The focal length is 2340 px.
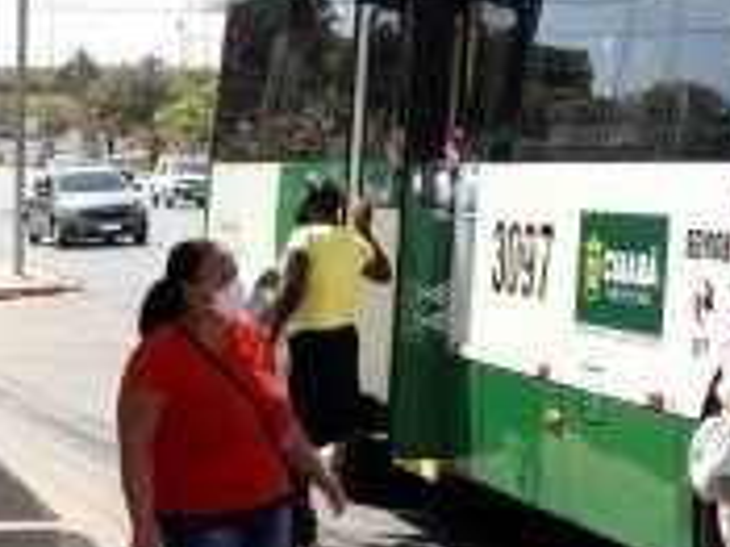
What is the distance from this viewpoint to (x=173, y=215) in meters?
64.8

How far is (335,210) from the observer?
35.6ft

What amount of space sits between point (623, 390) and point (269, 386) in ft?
6.93

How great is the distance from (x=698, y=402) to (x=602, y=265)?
3.56ft

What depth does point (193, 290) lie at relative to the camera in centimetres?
675

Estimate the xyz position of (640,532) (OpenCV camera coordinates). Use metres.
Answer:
(0.98, 0.92, 8.28)

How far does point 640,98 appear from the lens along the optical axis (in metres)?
8.52

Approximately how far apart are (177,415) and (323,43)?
21.6ft

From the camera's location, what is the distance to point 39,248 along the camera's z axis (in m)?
47.7

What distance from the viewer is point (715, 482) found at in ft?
19.4

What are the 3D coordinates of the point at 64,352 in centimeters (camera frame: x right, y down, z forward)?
(-287, 76, 2319)

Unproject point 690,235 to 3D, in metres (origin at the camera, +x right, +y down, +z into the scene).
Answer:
(1.11, -0.13, 7.94)

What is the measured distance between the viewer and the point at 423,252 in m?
11.0

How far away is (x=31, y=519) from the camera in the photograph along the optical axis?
39.9ft

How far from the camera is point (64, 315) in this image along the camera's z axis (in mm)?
28771
